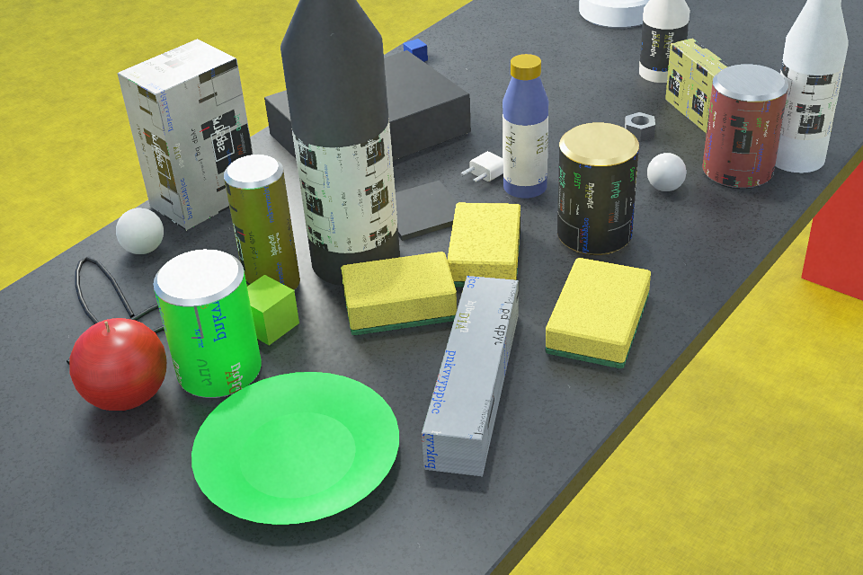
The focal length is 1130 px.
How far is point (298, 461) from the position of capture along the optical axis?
899 millimetres

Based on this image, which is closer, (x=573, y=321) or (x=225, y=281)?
(x=225, y=281)

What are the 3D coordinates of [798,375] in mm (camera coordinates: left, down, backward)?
(-735, 175, -2252)

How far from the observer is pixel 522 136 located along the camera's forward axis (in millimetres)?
1134

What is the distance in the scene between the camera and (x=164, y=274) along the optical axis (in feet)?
3.034

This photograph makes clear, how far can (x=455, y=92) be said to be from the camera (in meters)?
1.262

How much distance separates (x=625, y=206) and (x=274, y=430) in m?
0.395

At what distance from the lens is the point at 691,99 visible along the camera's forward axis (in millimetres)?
1272

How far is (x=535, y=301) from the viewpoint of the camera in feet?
3.436

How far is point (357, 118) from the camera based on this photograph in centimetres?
96.9

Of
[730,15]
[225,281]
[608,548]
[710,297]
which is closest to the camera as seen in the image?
[225,281]

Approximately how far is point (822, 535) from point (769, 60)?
93.3 centimetres

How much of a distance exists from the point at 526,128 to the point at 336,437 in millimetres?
393

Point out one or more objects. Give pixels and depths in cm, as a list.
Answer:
- block (272, 308): 100.1 cm
- sponge (484, 242): 107.1 cm

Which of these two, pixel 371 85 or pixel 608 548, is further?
pixel 608 548

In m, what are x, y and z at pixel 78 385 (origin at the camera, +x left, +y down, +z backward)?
(0.290, 0.081, -0.925)

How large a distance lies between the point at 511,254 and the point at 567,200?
0.077m

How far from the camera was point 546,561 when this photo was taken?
1.925 metres
